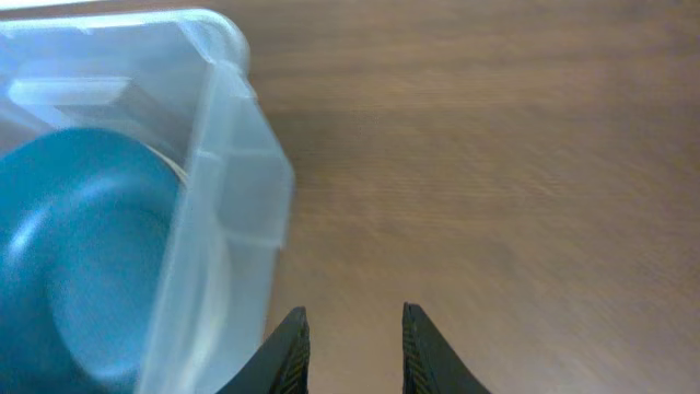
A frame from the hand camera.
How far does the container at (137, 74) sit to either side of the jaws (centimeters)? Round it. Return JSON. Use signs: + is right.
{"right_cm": -13}
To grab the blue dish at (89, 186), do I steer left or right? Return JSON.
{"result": "left"}
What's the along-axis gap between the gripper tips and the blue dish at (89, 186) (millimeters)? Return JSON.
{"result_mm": 168}
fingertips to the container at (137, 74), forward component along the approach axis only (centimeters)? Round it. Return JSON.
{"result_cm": 16}
